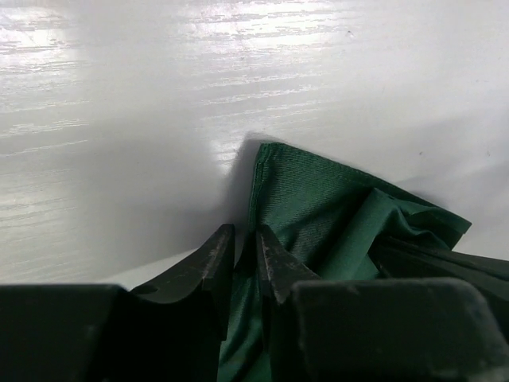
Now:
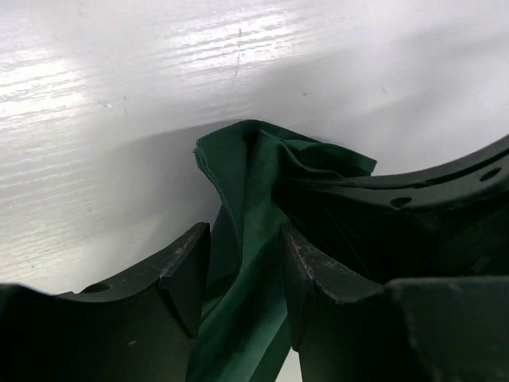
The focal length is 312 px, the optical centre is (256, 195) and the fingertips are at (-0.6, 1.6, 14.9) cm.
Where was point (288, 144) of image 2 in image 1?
[400, 205]
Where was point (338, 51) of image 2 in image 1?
[463, 113]
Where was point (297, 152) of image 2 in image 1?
[407, 215]
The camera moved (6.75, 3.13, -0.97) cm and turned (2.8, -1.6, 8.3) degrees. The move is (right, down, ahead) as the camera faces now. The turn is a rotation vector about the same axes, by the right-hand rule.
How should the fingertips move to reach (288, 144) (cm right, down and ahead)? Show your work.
Same point in image 1: (400, 205)
Lens distortion: small
Without the rotation = (400, 205) rotated by (-2.8, 1.6, -8.3) degrees = (412, 199)
Parallax in x = 412 − 288 = 124 px
Pixels from centre = 412 − 256 = 156 px
Depth = (focal length × move right − pixels from centre × move ahead) ÷ parallax = (312 × 6.75 − 156 × (-0.97)) ÷ 124 = (2106 − (-151.32)) ÷ 124 = 2257.32 ÷ 124 = 18.2 cm
Right of the camera = (x − centre x) × depth ÷ focal length = (288 − 256) × 18.2 ÷ 312 = 1.9 cm
Down from the camera = (y − centre y) × depth ÷ focal length = (144 − 195) × 18.2 ÷ 312 = -3.0 cm
From the fingertips = (right, down, depth) − fingertips = (1.9, -3.0, 18.2) − (-0.6, 1.6, 14.9) = (2.5, -4.6, 3.3) cm
Would the fingertips close on that exact spot? no
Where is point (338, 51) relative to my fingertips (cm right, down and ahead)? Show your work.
Same point in image 1: (463, 113)
Lens distortion: small
Without the rotation = (463, 113) rotated by (-2.8, 1.6, -8.3) degrees = (460, 98)
Parallax in x = 460 − 338 = 122 px
Pixels from centre = 460 − 256 = 204 px
Depth = (focal length × move right − pixels from centre × move ahead) ÷ parallax = (312 × 6.75 − 204 × (-0.97)) ÷ 122 = (2106 − (-197.88)) ÷ 122 = 2303.88 ÷ 122 = 18.9 cm
Right of the camera = (x − centre x) × depth ÷ focal length = (338 − 256) × 18.9 ÷ 312 = 5.0 cm
Down from the camera = (y − centre y) × depth ÷ focal length = (51 − 195) × 18.9 ÷ 312 = -8.7 cm
From the fingertips = (right, down, depth) − fingertips = (5.0, -8.7, 18.9) − (-0.6, 1.6, 14.9) = (5.6, -10.3, 4.0) cm
Would the fingertips close on that exact spot? no
